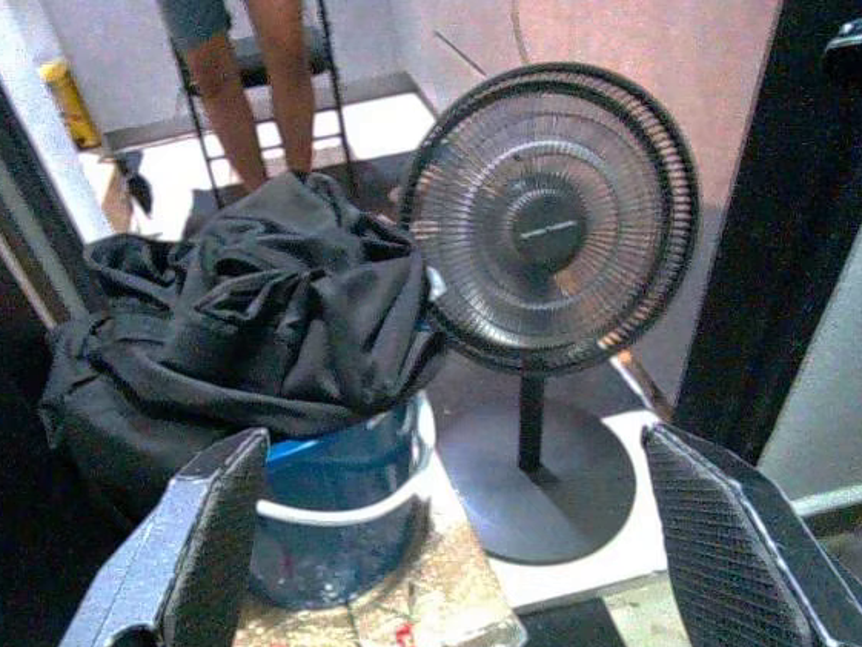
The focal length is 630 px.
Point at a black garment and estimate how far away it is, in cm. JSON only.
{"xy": [274, 321], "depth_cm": 44.9}
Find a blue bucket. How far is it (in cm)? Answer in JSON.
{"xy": [335, 518], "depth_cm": 46.9}
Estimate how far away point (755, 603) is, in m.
0.076
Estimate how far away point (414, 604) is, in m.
0.644
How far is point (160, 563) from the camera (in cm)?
7.4
